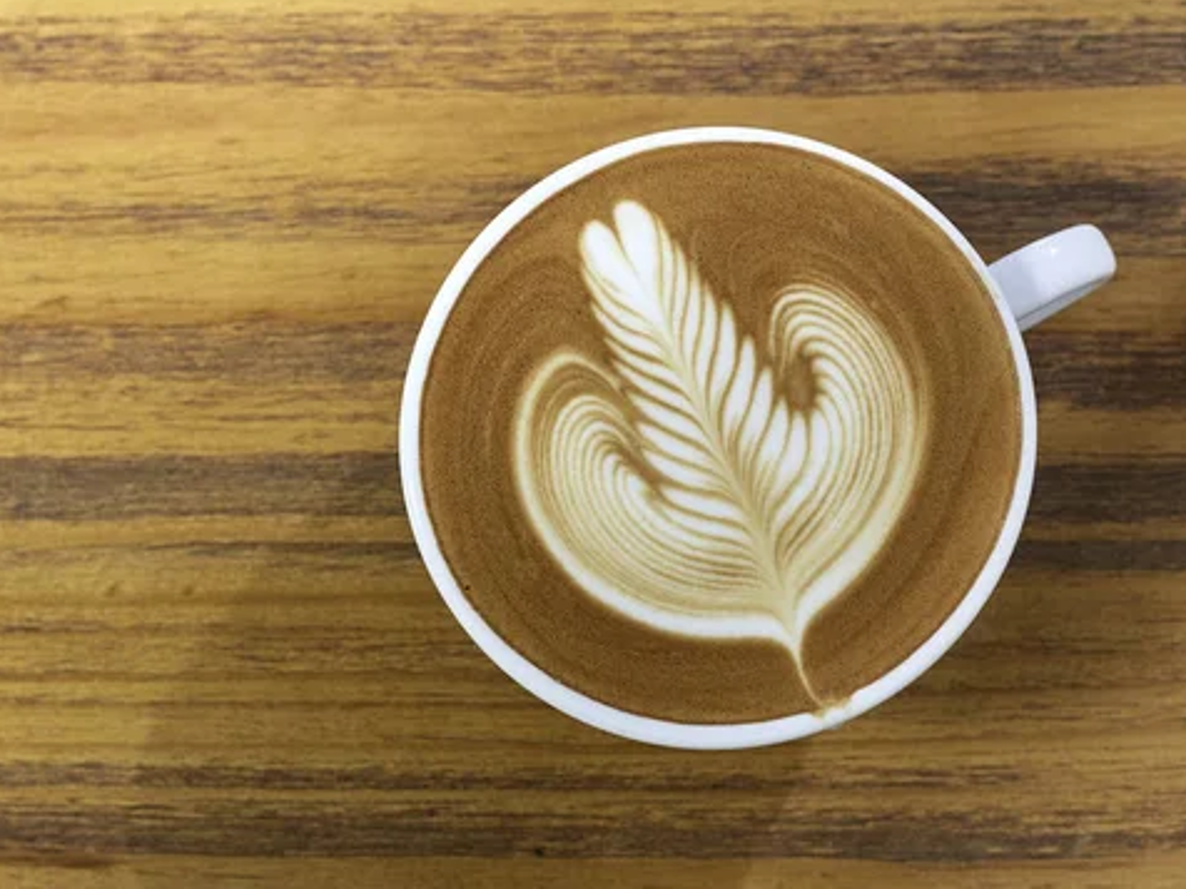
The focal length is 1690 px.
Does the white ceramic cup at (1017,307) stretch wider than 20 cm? Nope.
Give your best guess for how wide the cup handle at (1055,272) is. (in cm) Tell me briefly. Just about 1.1 cm.
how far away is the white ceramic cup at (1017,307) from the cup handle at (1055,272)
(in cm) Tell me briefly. Around 0.8 cm.
